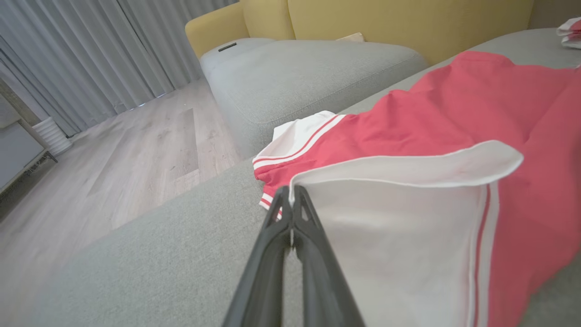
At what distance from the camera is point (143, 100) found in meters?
3.130

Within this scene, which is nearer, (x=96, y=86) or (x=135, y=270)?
(x=135, y=270)

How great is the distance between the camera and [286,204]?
0.092 meters

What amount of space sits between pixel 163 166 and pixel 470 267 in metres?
1.451

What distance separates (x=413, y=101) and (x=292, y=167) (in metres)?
0.165

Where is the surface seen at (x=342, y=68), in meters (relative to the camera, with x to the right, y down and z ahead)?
(0.141, -0.282, 0.597)

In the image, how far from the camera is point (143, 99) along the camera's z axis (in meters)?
3.125

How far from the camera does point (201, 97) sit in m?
2.348

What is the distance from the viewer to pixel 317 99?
1.772 feet

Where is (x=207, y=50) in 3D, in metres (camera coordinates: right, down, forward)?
(-0.904, -1.339, 2.395)

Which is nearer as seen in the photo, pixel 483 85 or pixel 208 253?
pixel 208 253

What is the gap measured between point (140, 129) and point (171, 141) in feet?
2.599

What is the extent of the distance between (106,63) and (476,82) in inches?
150.79

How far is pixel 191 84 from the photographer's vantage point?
3115 mm

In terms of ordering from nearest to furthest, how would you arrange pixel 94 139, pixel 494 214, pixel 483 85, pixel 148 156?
1. pixel 494 214
2. pixel 483 85
3. pixel 148 156
4. pixel 94 139

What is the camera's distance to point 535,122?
20.0 centimetres

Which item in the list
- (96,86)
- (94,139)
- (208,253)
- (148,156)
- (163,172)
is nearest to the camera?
(208,253)

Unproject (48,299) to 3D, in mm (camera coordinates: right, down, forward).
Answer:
(-291, 153, 246)

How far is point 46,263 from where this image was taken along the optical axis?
36.16 inches

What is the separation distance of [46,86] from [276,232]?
13.573 ft

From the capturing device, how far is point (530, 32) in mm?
433

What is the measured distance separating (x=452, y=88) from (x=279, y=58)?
691mm
